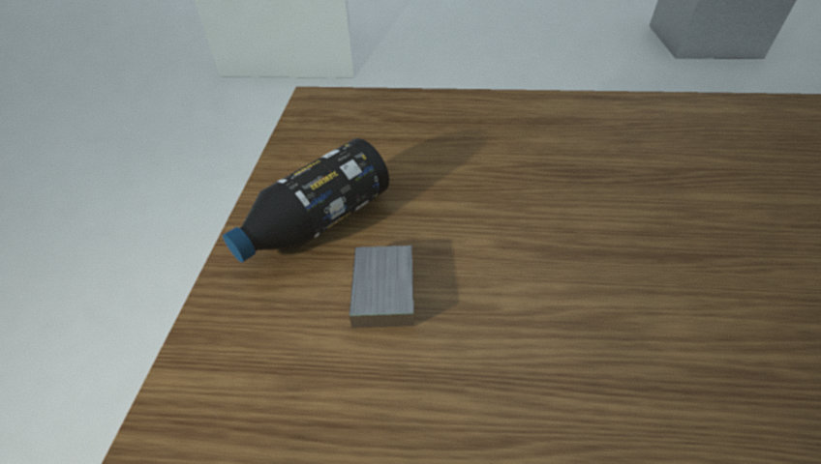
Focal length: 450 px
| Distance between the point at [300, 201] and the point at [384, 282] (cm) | 10.7 cm |
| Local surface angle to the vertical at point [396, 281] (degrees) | 90 degrees |
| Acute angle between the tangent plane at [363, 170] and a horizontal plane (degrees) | 49 degrees |
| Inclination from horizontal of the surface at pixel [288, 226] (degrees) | 68 degrees |
